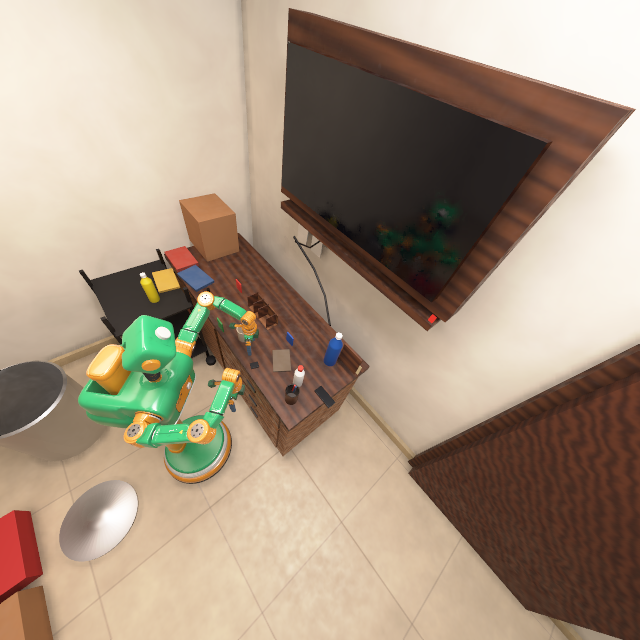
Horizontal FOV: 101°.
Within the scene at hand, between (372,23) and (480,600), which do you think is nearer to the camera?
(372,23)

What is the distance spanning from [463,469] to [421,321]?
38.41 inches

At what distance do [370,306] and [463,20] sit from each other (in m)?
1.184

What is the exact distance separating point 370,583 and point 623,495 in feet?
4.527

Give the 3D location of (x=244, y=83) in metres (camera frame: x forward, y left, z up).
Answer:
(1.623, 0.471, 1.476)

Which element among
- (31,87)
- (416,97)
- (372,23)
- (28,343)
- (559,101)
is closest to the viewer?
(559,101)

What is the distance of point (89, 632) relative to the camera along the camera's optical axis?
1.279 meters

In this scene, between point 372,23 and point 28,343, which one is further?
point 28,343

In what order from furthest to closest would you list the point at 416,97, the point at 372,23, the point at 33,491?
the point at 33,491
the point at 372,23
the point at 416,97

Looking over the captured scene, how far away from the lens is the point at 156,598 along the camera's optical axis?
4.530 ft

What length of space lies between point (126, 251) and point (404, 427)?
2.367 m

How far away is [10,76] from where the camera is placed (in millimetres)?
1082

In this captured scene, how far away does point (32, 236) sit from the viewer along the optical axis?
145.9cm

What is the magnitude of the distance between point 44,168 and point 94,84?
1.589ft

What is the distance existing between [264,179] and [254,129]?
29.9 cm

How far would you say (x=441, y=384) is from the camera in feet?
4.803

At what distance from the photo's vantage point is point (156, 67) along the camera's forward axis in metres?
1.334

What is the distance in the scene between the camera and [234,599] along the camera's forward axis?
55.99 inches

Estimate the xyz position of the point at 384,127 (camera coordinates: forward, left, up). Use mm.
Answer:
(853, -212, 631)

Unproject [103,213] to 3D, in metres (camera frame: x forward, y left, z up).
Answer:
(1.600, 1.332, 0.655)

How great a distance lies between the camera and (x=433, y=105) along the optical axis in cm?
72.4

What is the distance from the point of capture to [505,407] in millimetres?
1222

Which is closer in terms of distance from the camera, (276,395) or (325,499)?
(276,395)
